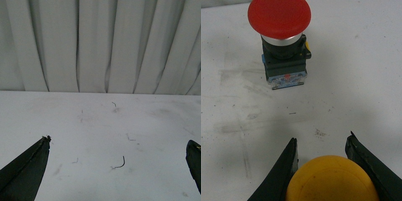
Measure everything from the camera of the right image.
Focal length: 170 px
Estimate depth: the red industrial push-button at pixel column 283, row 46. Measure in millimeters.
109mm
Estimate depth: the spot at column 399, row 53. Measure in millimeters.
186mm
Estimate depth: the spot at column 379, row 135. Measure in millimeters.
149mm
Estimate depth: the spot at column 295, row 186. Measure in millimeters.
63mm
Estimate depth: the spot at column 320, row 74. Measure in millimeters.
171mm
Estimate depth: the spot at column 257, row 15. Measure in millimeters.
98mm
